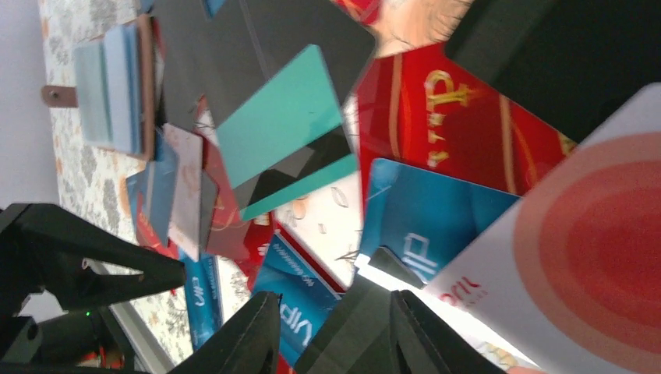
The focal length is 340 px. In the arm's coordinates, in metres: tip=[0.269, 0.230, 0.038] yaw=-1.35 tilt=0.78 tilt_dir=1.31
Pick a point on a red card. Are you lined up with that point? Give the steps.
Red card: at (439, 124)
Spot straight below the gripper: (397, 278)
Error right in the image ~ 0.015 m
Error up in the image ~ 0.052 m
Image right, in the arm's axes = (cos(yaw), sin(yaw)) = (cos(-1.35), sin(-1.35)) = (0.219, -0.976)
Image up, in the arm's axes = (-sin(yaw), cos(yaw)) = (0.976, 0.219)
Move = error right * image right + error up * image up = 0.015 * (0.219, -0.976) + 0.052 * (0.976, 0.219) = (0.054, -0.003) m
New position = tip + move = (0.269, 0.230) + (0.054, -0.003) = (0.323, 0.227) m
Distance to move = sqrt(0.054**2 + (-0.003)**2) = 0.054 m
Lined up (within 0.02 m)? 0.054 >= 0.02, so no
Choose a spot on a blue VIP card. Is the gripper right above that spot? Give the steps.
Blue VIP card: at (430, 212)
Spot straight below the gripper: (397, 278)
Error right in the image ~ 0.013 m
Error up in the image ~ 0.025 m
Image right, in the arm's axes = (cos(yaw), sin(yaw)) = (cos(-1.35), sin(-1.35)) = (0.219, -0.976)
Image up, in the arm's axes = (-sin(yaw), cos(yaw)) = (0.976, 0.219)
Move = error right * image right + error up * image up = 0.013 * (0.219, -0.976) + 0.025 * (0.976, 0.219) = (0.027, -0.007) m
New position = tip + move = (0.269, 0.230) + (0.027, -0.007) = (0.296, 0.223) m
Distance to move = sqrt(0.027**2 + (-0.007)**2) = 0.028 m
Lined up (within 0.02 m)? 0.028 >= 0.02, so no
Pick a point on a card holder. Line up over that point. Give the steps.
Card holder: at (90, 97)
Spot straight below the gripper: (397, 278)
Error right in the image ~ -0.317 m
Error up in the image ~ 0.100 m
Image right, in the arm's axes = (cos(yaw), sin(yaw)) = (cos(-1.35), sin(-1.35)) = (0.219, -0.976)
Image up, in the arm's axes = (-sin(yaw), cos(yaw)) = (0.976, 0.219)
Move = error right * image right + error up * image up = -0.317 * (0.219, -0.976) + 0.100 * (0.976, 0.219) = (0.028, 0.331) m
New position = tip + move = (0.269, 0.230) + (0.028, 0.331) = (0.297, 0.561) m
Distance to move = sqrt(0.028**2 + 0.331**2) = 0.332 m
Lined up before the move (within 0.02 m)? 0.332 >= 0.02, so no
